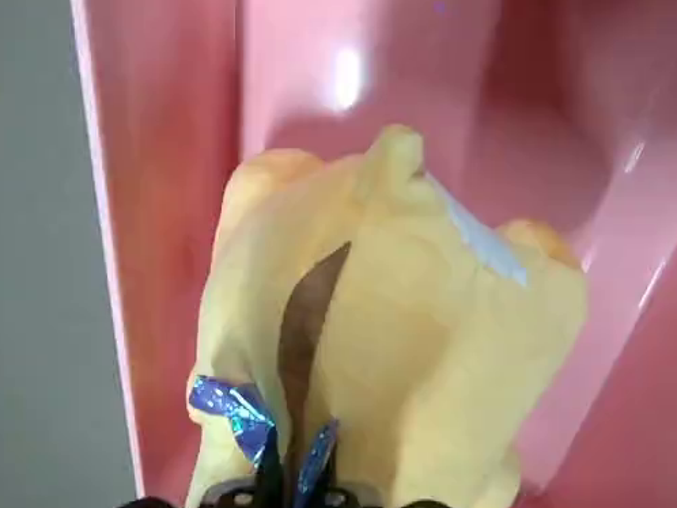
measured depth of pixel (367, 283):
13 cm
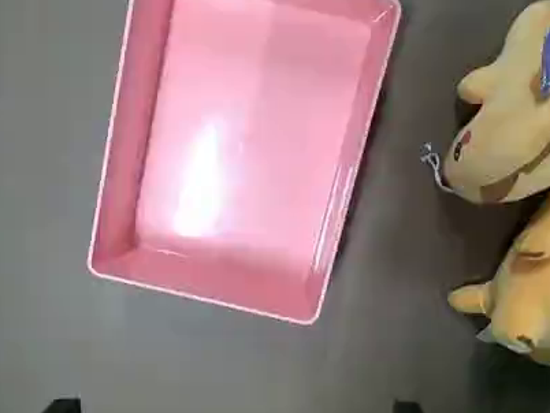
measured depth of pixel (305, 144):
61 cm
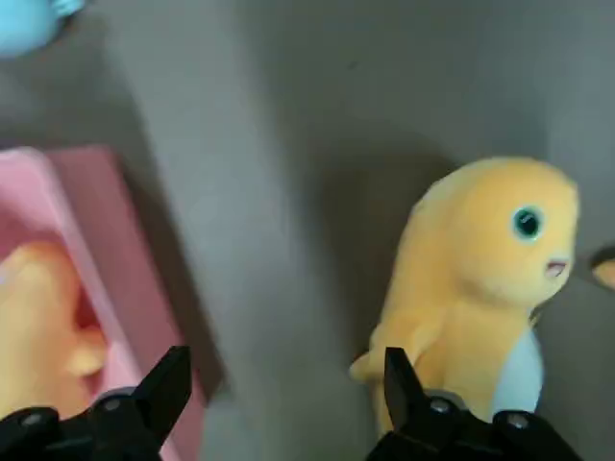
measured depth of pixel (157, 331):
33 cm
